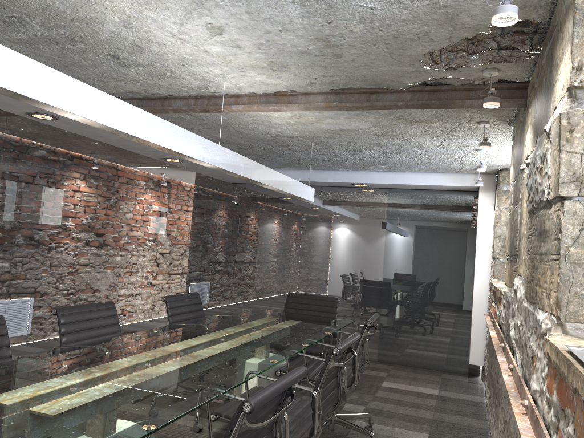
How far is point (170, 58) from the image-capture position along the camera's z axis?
100 inches

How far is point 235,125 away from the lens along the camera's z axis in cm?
392

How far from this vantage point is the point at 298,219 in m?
6.29

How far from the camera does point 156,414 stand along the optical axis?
155 centimetres

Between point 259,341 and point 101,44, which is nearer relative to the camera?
point 101,44

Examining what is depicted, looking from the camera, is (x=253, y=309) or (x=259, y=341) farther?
(x=253, y=309)

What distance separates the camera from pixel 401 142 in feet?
13.3

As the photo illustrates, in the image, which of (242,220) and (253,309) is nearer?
(253,309)

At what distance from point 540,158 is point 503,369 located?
0.98 metres

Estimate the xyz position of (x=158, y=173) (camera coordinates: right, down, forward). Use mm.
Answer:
(-1588, -545, 6004)

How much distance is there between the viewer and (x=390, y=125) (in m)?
3.56

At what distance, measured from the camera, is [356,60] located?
2383mm

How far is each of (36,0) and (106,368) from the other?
1494 mm

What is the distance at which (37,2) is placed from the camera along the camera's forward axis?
6.65 feet

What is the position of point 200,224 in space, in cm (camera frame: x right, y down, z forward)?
(-122, 7, 674)

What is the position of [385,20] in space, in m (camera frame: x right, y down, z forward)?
(0.36, -0.77, 1.96)

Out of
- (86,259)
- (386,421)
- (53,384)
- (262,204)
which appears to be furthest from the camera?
(262,204)

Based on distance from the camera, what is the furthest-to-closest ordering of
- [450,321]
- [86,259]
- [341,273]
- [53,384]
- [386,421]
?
[341,273]
[450,321]
[86,259]
[386,421]
[53,384]

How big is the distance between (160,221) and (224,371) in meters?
4.23

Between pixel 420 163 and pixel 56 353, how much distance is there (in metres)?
3.74

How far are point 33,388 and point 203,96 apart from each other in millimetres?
2000

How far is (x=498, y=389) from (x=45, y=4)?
330 cm

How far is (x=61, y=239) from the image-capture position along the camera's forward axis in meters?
4.63
